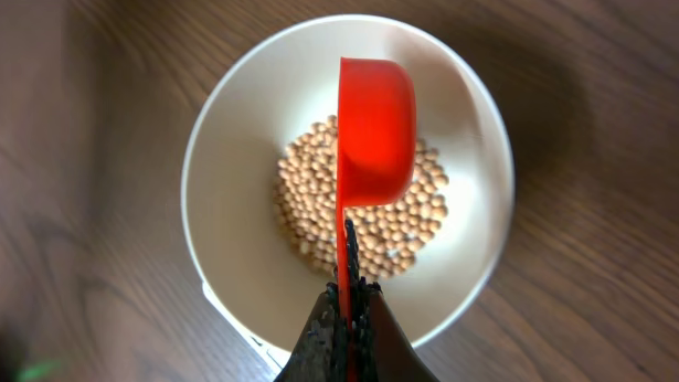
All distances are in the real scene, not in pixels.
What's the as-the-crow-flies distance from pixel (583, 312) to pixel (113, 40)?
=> 481 millimetres
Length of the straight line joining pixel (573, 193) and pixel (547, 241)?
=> 34 millimetres
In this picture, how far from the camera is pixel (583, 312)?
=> 217 millimetres
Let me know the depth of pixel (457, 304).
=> 147 millimetres
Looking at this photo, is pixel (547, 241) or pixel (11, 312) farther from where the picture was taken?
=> pixel (11, 312)
